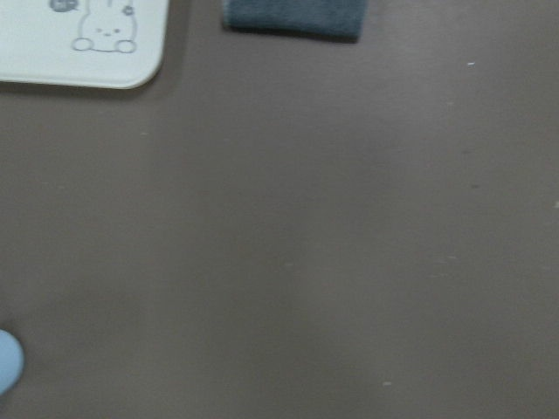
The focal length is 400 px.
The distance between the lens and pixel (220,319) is 0.346 m.
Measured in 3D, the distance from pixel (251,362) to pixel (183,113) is 0.224 m.
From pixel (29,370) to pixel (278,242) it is 0.249 m.
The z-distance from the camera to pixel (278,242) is 0.345 m.
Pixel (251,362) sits 0.342 m from the camera.
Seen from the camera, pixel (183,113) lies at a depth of 0.357 m.
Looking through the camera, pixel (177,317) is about 0.349 m away.
